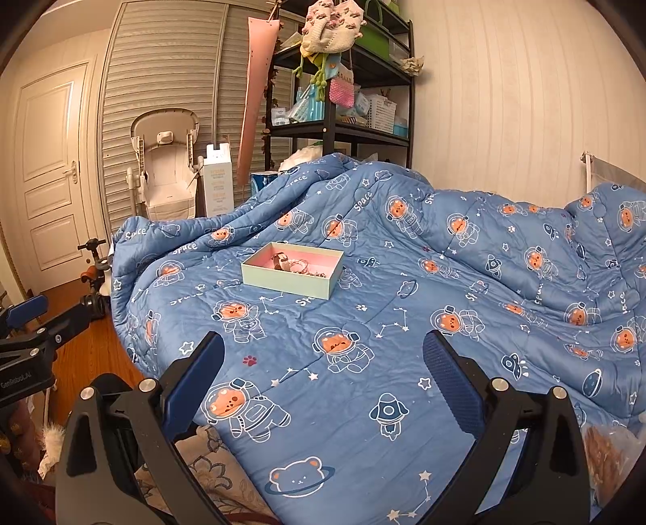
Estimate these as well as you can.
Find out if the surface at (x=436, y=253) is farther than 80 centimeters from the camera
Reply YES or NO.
NO.
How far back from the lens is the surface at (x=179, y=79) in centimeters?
118.3 centimeters.
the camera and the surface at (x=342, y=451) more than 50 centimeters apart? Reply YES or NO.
NO.
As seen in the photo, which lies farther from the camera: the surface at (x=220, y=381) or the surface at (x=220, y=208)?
The surface at (x=220, y=208).
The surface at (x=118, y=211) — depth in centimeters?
123.7 centimeters.
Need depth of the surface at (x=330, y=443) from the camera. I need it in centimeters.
22.0 centimeters.
